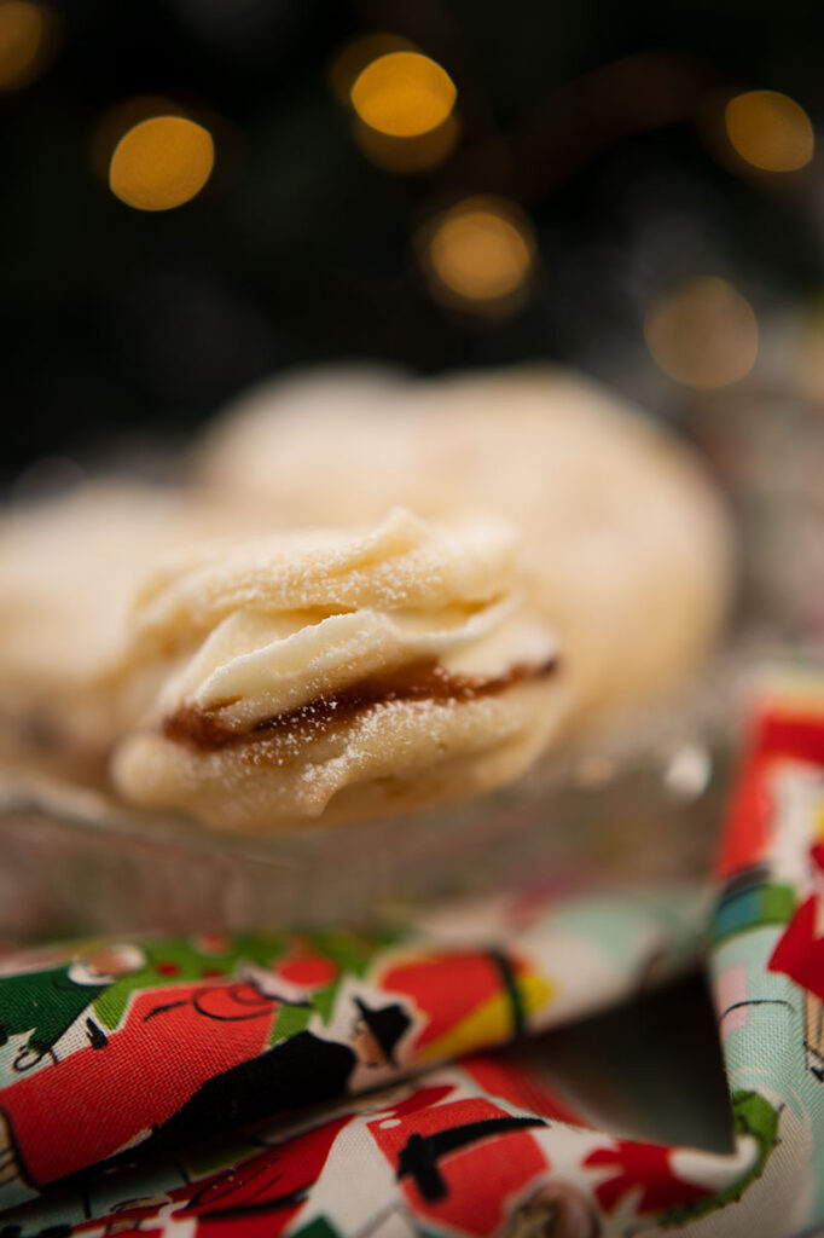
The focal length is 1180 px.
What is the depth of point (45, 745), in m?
0.16
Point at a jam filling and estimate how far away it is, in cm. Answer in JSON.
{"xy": [347, 705], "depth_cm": 11.7}
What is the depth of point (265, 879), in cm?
14.6
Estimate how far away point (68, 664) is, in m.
0.16
